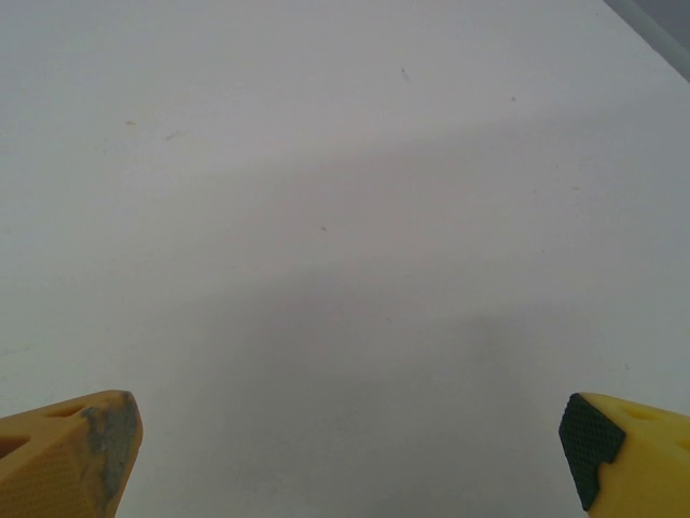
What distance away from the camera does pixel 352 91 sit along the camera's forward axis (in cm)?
24.1

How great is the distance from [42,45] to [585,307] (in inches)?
13.81

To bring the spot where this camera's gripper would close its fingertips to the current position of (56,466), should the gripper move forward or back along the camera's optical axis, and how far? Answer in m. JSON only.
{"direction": "back", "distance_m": 0.023}

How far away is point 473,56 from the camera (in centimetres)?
25.7

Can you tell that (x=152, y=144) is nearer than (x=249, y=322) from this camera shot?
No

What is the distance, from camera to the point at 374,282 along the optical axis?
177 mm

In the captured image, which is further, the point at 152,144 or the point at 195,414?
the point at 152,144

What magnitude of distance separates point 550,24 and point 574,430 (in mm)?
277

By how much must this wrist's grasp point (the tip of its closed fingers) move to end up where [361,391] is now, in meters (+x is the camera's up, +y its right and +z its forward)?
(-0.013, 0.004, 0.060)

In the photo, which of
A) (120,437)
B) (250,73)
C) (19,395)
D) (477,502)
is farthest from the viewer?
(250,73)

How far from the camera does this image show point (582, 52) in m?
0.26

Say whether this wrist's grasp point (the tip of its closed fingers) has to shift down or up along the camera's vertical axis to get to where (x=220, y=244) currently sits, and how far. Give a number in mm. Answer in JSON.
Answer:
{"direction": "up", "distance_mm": 42}

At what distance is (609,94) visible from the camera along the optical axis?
9.30 inches

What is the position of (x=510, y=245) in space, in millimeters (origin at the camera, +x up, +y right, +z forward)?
(6, 72, 185)

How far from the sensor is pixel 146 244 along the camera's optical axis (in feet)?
0.62

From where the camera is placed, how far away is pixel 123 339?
6.54 inches

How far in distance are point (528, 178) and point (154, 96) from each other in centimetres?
21.2

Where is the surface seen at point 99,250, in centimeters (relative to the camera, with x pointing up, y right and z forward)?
(0.3, -11.2, 18.8)

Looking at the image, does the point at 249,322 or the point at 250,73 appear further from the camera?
the point at 250,73

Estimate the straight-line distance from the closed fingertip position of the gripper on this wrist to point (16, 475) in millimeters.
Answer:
59

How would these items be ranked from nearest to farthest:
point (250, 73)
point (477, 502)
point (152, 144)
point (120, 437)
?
point (120, 437)
point (477, 502)
point (152, 144)
point (250, 73)

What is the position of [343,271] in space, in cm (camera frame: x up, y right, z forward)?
(-0.5, -0.2, 18.0)

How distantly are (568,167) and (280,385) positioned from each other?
0.562ft

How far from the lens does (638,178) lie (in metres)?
0.20

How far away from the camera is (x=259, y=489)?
137 millimetres

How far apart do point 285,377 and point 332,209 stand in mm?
80

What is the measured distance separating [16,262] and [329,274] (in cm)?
14.0
